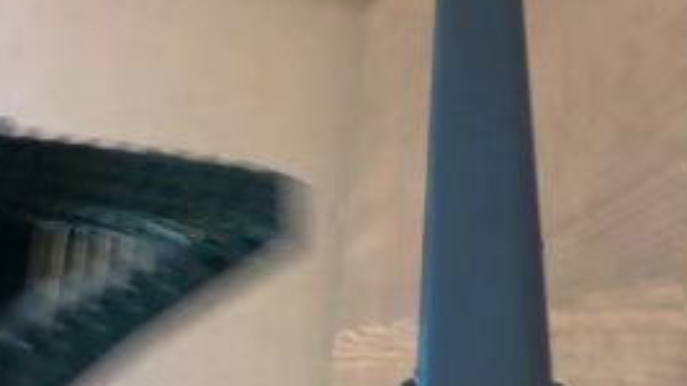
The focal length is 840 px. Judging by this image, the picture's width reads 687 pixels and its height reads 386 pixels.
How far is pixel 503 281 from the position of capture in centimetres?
7.7

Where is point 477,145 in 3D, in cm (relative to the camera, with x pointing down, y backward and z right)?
(-0.5, -8.7, 1.4)

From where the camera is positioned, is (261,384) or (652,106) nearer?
(652,106)

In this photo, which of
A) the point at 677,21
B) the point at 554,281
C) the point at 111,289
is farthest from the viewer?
the point at 554,281

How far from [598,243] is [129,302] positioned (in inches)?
11.54

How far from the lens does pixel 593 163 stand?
1.369 feet

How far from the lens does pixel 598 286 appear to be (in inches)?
15.67

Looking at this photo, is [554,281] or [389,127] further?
[389,127]

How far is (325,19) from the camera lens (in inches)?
40.14

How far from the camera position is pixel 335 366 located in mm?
917

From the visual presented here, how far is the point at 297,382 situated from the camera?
0.945 meters

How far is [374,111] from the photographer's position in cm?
90.4

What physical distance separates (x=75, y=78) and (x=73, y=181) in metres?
0.828

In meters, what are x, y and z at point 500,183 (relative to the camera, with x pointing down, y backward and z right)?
(-0.001, -0.083, 0.016)

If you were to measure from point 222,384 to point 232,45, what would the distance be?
37.4 cm

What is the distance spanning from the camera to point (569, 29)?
1.508 feet

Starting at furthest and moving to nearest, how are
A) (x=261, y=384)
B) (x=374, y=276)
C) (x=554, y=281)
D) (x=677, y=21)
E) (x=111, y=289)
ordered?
(x=261, y=384) > (x=374, y=276) > (x=554, y=281) > (x=677, y=21) > (x=111, y=289)

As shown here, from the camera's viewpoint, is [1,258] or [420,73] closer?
[1,258]

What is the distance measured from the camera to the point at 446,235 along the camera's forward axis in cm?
8.1

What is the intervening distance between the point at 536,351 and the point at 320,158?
922 millimetres

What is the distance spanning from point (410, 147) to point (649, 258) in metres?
0.407

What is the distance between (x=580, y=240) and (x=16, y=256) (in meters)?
0.311

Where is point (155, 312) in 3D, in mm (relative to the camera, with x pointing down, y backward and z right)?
(21, -158, -32)
